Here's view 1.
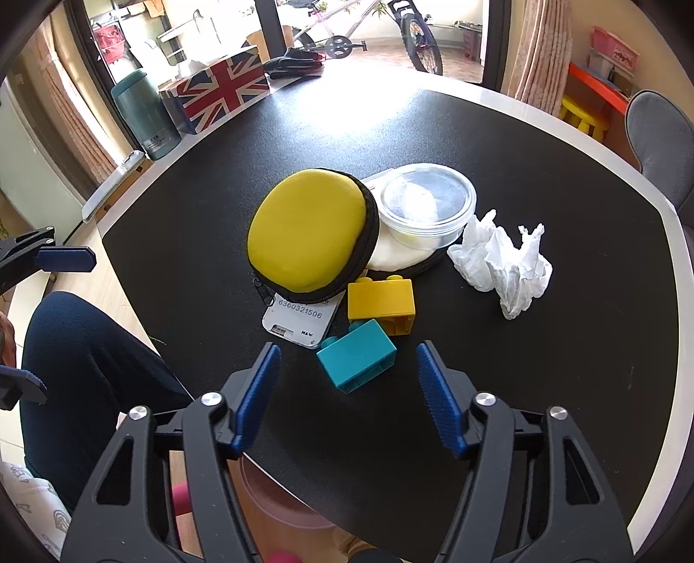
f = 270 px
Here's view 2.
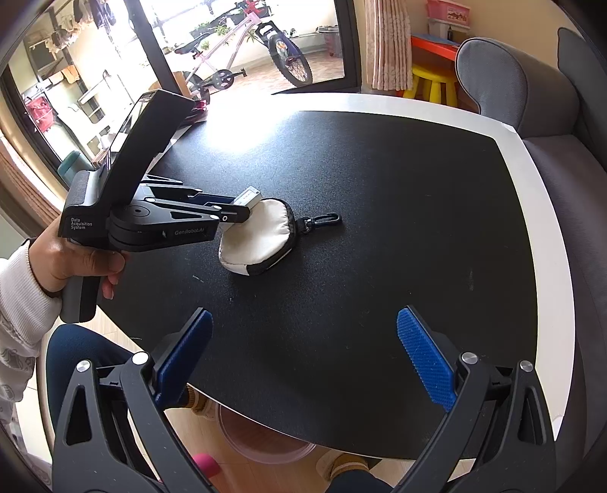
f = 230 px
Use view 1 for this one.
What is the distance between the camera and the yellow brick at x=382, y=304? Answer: 123 millimeters
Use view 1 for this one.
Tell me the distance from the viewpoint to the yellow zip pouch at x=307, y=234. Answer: 131 millimeters
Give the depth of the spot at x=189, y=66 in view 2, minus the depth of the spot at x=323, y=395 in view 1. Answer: 926 millimeters
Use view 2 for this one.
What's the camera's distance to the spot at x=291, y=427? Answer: 142 millimeters
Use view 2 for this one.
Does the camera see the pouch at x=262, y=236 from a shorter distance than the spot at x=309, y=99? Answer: yes
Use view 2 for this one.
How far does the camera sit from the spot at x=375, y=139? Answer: 299 millimeters
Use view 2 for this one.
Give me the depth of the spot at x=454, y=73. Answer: 849 millimeters
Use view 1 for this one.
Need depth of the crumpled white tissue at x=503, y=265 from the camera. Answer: 111 millimeters
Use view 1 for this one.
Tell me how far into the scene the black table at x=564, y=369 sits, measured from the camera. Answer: 118 millimeters
